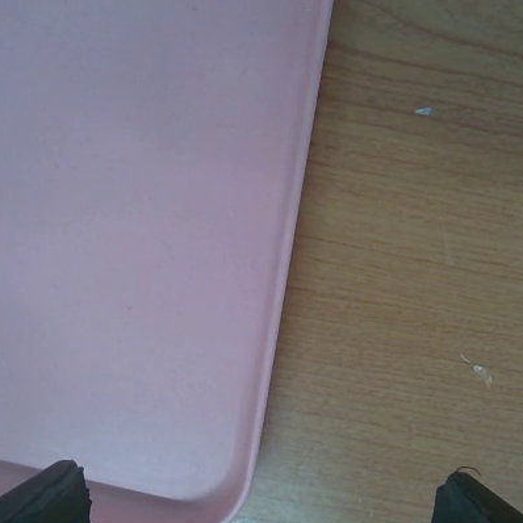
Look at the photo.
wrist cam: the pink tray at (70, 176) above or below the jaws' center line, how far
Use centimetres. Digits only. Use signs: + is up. 3.9
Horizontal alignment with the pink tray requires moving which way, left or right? left
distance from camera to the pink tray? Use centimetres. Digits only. 17.3
